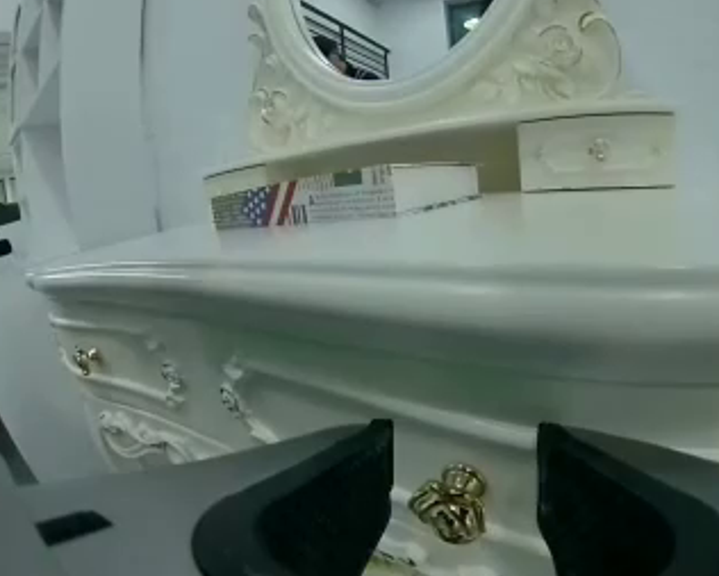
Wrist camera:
When the spot at pixel (592, 28) and the spot at pixel (417, 190) are compared by distance to the camera, the closer is the spot at pixel (417, 190).
Between the spot at pixel (670, 474) and the spot at pixel (276, 114), the distance is 703 millimetres.
In camera coordinates, the spot at pixel (276, 114) has a depth of 611 millimetres.
The vector from the spot at pixel (417, 190) to the spot at pixel (353, 126) has a length of 360 millimetres.
From the viewpoint of this photo, the spot at pixel (353, 126) is 538 millimetres away.
